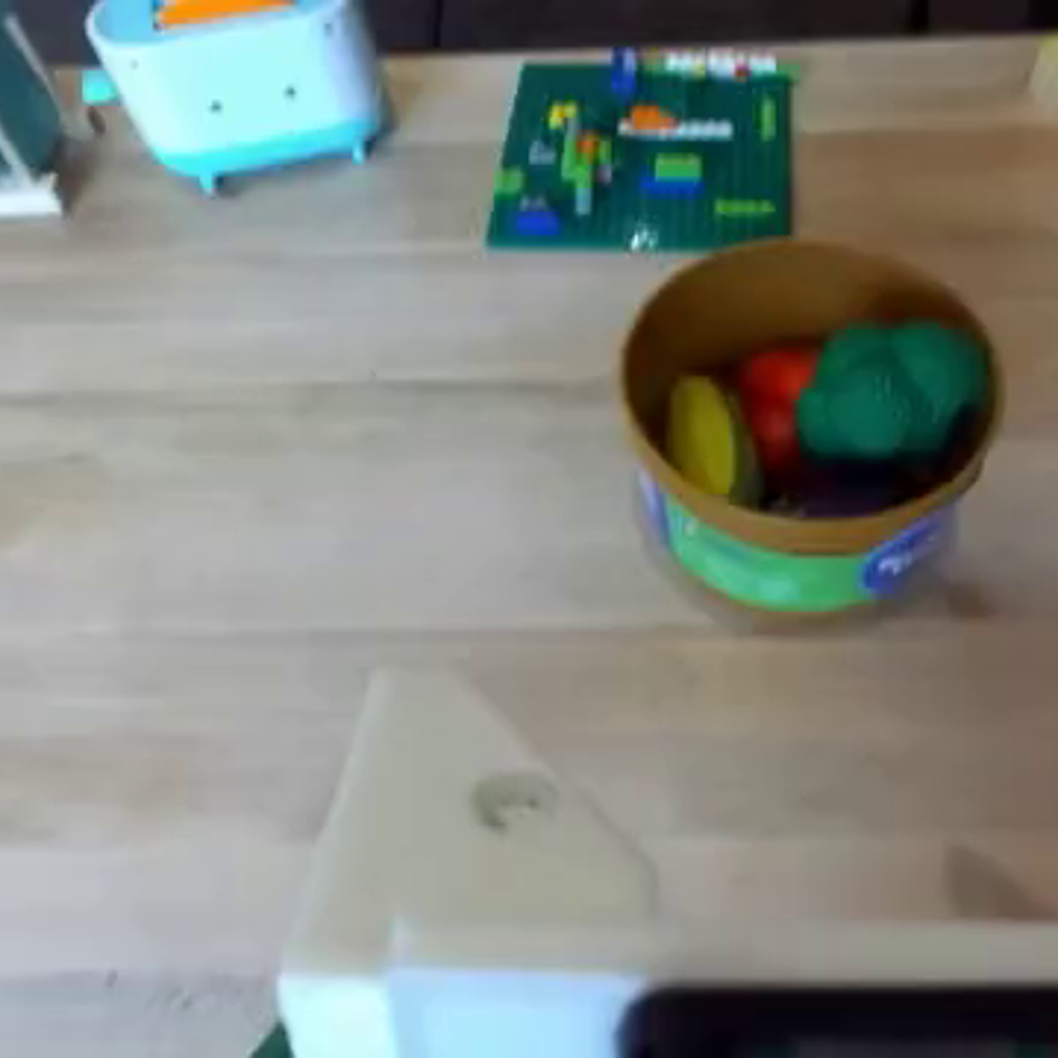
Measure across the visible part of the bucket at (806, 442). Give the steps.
Physical span ≈ 14.9 cm
Edges: (811, 245), (811, 615)
Apparent span = 615 - 245 = 370 px
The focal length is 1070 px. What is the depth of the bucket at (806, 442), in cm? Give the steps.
Depth = focal length · physical span / apparent span = 1070 · 14.9 / 370 = 43.1 cm
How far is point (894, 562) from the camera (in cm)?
40.2
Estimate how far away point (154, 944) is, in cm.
40.2
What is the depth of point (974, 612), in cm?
45.0
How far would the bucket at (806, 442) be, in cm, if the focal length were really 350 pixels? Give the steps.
Depth = focal length · physical span / apparent span = 350 · 14.9 / 370 = 14.1 cm
